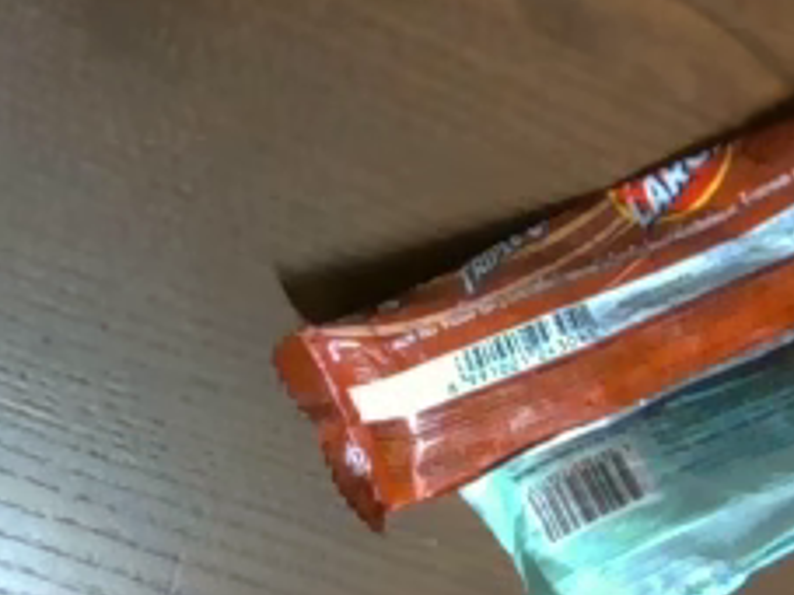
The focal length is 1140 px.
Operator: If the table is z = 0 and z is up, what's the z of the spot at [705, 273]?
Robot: Its height is 0.02 meters.
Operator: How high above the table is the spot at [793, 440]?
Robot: Its height is 0.04 meters.
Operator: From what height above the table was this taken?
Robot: It's 0.23 meters up.
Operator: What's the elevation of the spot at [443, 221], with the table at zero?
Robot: Its height is 0.00 meters.
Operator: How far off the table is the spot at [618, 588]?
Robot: It's 0.04 meters up.
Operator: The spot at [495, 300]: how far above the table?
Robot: It's 0.02 meters up.
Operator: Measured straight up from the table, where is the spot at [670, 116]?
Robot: Its height is 0.00 meters.
